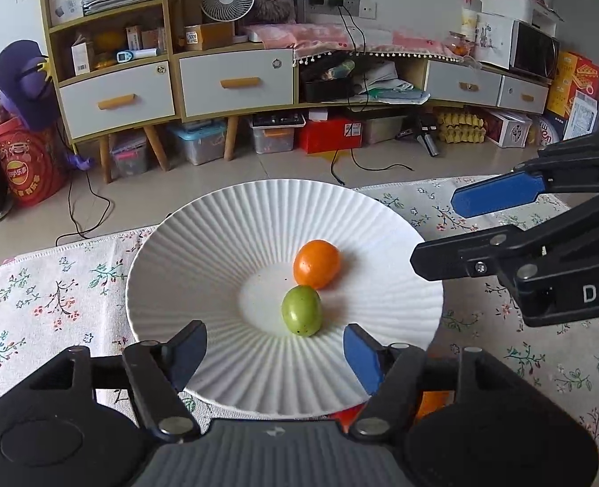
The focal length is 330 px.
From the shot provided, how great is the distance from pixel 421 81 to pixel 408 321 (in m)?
1.23

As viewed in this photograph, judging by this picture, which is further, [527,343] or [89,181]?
[89,181]

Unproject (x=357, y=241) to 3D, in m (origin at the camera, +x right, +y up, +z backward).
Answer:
(0.046, 0.002, -0.261)

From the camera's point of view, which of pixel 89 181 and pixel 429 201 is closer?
pixel 429 201

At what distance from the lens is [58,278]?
248 mm

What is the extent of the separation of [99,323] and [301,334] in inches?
6.04

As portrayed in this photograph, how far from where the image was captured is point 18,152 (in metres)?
0.80

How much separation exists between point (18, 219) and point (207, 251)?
110.6 centimetres

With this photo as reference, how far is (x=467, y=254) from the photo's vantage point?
4.61 inches

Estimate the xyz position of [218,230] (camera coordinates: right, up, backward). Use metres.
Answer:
(-0.064, 0.011, -0.261)

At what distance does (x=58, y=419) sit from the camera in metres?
0.05

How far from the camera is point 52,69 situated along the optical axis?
691mm

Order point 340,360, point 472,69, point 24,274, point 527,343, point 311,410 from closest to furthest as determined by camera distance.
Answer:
point 311,410
point 340,360
point 527,343
point 24,274
point 472,69

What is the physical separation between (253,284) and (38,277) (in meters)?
0.21

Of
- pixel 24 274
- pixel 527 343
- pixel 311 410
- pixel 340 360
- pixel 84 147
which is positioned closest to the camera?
pixel 311 410

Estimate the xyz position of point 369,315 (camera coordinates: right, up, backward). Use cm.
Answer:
(4.6, -4.7, -21.1)

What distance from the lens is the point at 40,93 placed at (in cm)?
74.2

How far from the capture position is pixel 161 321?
18.4 cm

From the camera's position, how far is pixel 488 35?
3.816ft

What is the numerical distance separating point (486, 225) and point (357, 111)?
3.026ft

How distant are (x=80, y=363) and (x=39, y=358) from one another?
0.18 metres

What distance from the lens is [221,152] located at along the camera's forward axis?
112.0 centimetres

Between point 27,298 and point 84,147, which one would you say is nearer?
point 27,298
